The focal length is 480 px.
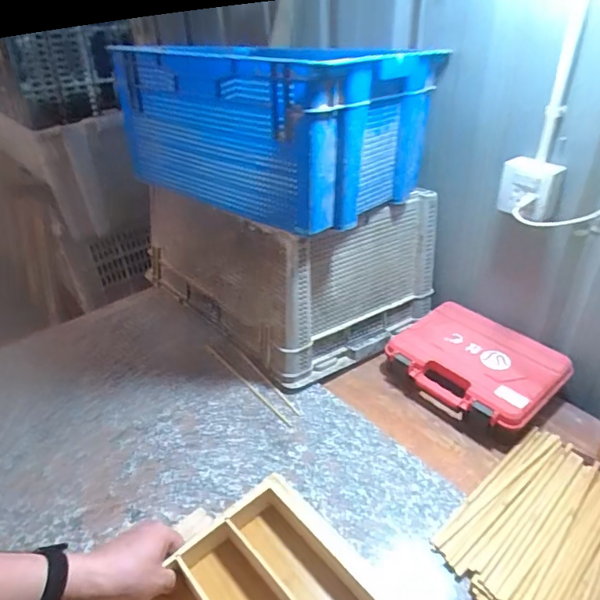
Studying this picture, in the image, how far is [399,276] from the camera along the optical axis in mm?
1033

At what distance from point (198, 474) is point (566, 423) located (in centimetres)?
66.6

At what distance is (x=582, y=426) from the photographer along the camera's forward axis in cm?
85.6

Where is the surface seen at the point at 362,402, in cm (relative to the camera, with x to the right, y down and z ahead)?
(12.2, 20.1, 93.7)

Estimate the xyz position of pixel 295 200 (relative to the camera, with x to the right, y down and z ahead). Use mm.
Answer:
(-7, -160, 768)

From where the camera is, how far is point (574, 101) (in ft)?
2.373

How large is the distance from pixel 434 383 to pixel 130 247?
1.058m

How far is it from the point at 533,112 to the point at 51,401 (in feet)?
3.534

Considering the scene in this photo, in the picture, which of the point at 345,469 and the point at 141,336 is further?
the point at 141,336

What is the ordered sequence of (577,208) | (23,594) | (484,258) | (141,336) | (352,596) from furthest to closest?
1. (141,336)
2. (484,258)
3. (577,208)
4. (352,596)
5. (23,594)

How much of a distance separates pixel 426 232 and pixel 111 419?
0.743 m

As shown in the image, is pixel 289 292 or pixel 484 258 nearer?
pixel 289 292

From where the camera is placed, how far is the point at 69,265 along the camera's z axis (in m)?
1.618

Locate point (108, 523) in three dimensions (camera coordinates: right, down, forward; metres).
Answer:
(-0.293, 0.342, 0.730)

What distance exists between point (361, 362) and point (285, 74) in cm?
59.4

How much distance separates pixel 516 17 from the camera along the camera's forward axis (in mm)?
740

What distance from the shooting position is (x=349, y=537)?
0.698 m

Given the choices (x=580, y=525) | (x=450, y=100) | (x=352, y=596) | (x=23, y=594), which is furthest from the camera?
(x=450, y=100)

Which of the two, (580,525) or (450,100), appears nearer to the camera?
(580,525)

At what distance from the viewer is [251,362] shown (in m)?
1.033

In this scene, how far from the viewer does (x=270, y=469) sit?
80.5 centimetres

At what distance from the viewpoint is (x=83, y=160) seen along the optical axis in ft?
4.489

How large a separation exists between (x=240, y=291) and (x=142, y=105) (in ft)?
1.369
